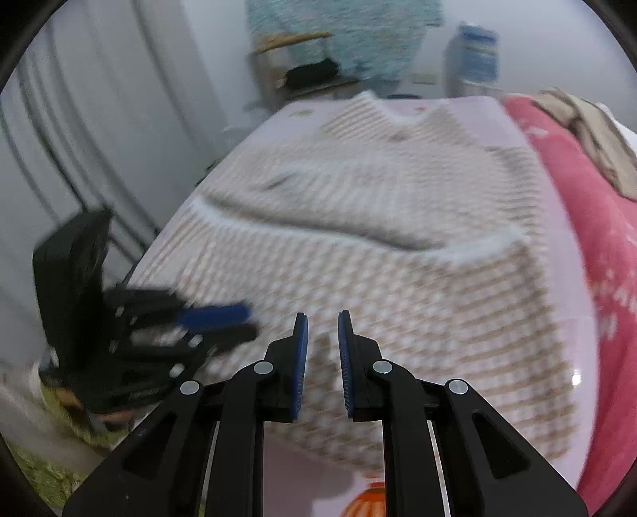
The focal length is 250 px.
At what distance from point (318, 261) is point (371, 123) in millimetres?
254

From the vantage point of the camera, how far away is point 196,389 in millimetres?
62

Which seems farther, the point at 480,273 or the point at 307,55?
the point at 307,55

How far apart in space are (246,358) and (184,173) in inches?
54.94

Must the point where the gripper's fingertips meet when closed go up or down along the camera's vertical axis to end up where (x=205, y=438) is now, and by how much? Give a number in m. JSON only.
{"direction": "down", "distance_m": 0.020}

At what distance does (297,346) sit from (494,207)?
200 mm

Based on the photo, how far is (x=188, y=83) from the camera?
36.76 inches

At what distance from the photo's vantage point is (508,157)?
0.636 ft

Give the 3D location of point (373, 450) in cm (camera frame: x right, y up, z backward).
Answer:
(2.7, -11.1, -10.6)

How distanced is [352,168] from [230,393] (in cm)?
22.7

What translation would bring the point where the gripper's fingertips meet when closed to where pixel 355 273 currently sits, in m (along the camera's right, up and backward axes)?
(0.019, 0.027, -0.039)

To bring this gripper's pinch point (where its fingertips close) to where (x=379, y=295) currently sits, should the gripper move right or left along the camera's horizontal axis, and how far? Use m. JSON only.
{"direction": "right", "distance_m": 0.035}

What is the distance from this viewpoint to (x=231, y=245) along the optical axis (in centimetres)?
22.3

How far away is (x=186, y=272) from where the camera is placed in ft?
0.74

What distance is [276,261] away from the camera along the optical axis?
7.56 inches

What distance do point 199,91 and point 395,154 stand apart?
1.43 meters

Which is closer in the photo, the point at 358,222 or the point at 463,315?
the point at 463,315

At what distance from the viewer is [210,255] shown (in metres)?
0.23

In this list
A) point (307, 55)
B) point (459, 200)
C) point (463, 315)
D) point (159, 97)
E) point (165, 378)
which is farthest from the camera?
point (307, 55)

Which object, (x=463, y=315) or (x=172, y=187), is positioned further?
(x=172, y=187)

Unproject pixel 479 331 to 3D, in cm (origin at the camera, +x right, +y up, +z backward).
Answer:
(10.5, -4.9, -13.6)

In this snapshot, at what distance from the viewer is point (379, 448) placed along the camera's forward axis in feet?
0.35

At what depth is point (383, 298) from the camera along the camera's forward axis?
159 millimetres

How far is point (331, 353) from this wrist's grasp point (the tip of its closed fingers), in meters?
0.03

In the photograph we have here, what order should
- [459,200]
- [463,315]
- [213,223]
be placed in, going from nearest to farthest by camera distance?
[463,315] < [459,200] < [213,223]

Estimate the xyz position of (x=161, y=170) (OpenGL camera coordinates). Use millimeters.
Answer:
(-885, 479, -1020)

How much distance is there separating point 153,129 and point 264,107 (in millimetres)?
830
